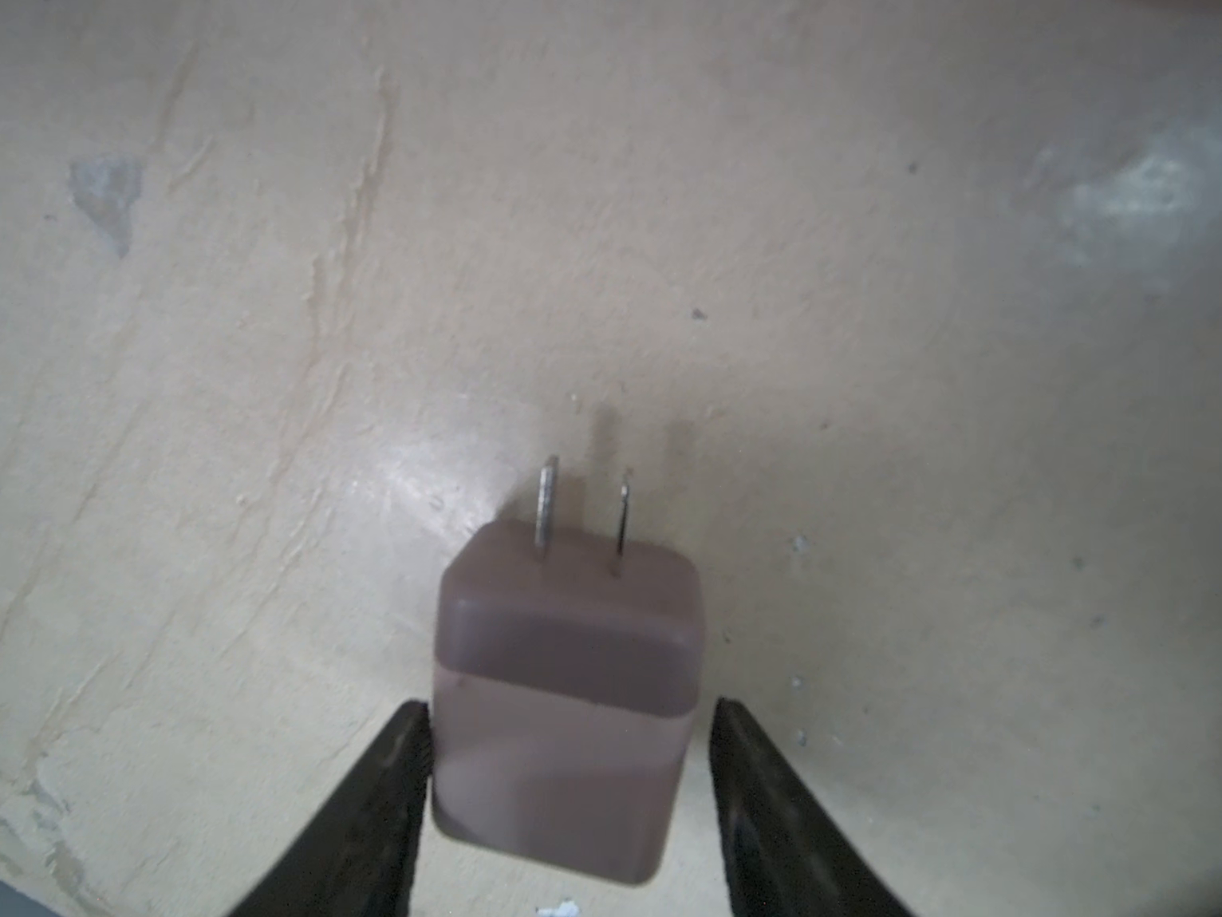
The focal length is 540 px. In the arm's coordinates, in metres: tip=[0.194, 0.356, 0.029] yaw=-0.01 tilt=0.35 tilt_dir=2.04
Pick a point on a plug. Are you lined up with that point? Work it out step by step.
Plug: at (565, 650)
Going straight down, the gripper lands at: (566, 743)
Offset right in the image: about 0.003 m
Offset up in the image: about 0.024 m
Image right, in the arm's axes = (cos(yaw), sin(yaw)) = (cos(-0.01), sin(-0.01)) = (1.000, -0.010)
Image up, in the arm's axes = (-sin(yaw), cos(yaw)) = (0.010, 1.000)
Move = offset right * image right + offset up * image up = 0.003 * (1.000, -0.010) + 0.024 * (0.010, 1.000) = (0.003, 0.024) m
Target = tip + move = (0.194, 0.356) + (0.003, 0.024) = (0.197, 0.380) m
Length of the move = sqrt(0.003^2 + 0.024^2) = 0.024 m
Lined up (within 0.02 m)? 0.024 >= 0.02, so no
